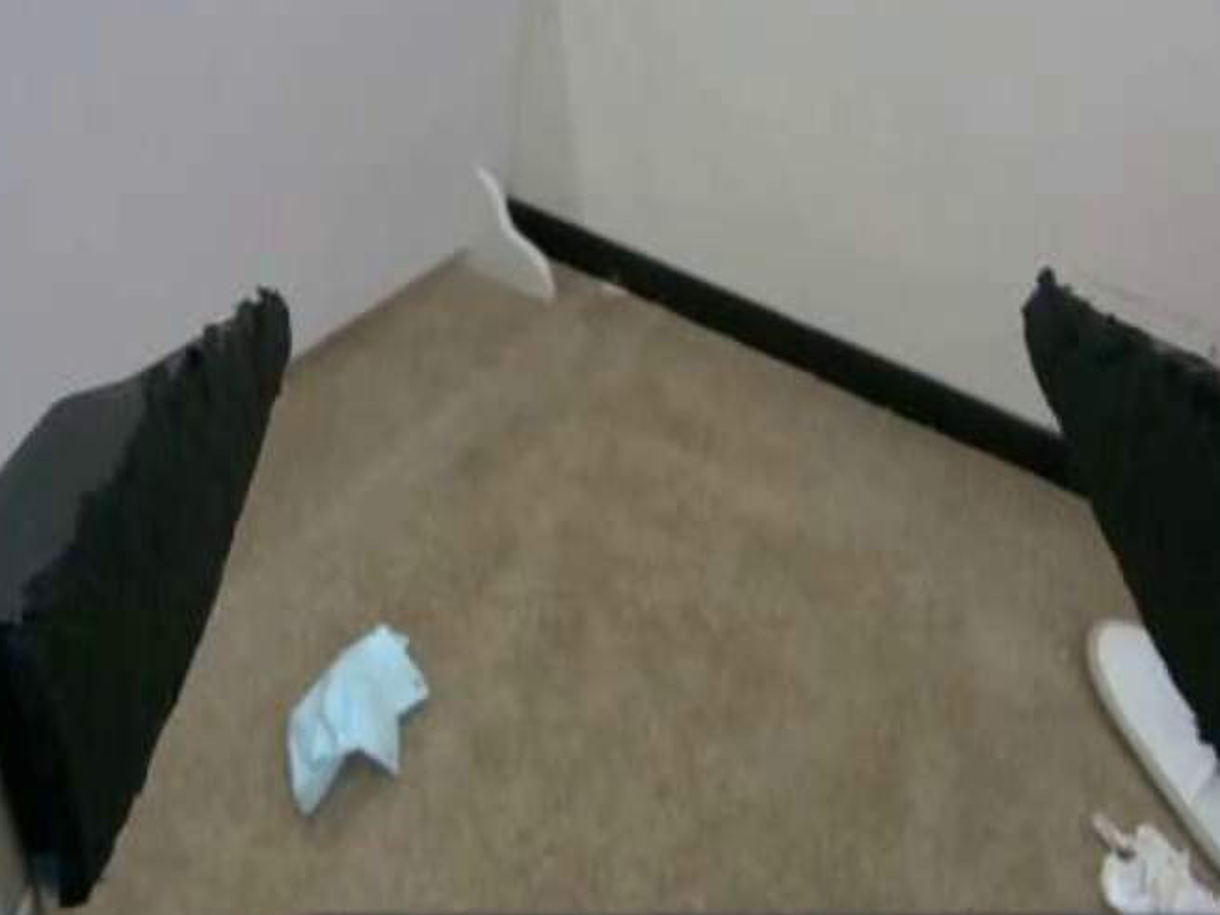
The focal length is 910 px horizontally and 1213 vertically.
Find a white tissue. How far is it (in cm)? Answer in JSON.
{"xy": [374, 683], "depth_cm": 65.2}
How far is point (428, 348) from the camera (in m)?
1.086
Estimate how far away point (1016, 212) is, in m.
1.062
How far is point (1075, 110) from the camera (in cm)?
100.9
